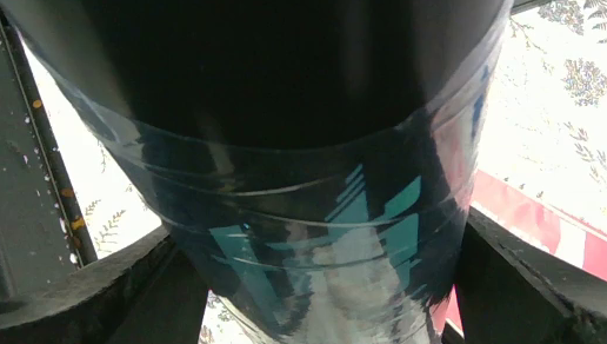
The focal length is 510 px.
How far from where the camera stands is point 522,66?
0.505 m

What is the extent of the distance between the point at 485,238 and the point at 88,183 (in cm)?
34.6

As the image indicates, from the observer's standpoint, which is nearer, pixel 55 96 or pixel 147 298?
pixel 147 298

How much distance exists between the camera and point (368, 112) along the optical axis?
0.063 meters

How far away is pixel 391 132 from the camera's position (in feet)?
0.217

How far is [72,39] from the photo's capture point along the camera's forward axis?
56mm

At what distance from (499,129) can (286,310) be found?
1.411 ft

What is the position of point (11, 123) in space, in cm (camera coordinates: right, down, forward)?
(-22.0, -3.7, 39.4)

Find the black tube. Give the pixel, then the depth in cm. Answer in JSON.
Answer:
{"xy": [299, 98], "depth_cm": 5.9}

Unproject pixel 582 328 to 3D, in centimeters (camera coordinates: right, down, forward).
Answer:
(3.8, 2.1, 6.7)

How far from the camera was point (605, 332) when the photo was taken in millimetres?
62

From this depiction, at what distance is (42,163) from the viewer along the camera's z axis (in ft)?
1.282

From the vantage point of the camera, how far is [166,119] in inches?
2.43

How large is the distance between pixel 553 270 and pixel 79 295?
8.2 cm

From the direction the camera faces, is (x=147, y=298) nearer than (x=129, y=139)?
No

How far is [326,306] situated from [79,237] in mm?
332

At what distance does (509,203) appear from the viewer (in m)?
0.436

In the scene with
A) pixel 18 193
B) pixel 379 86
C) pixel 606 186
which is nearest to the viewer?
pixel 379 86
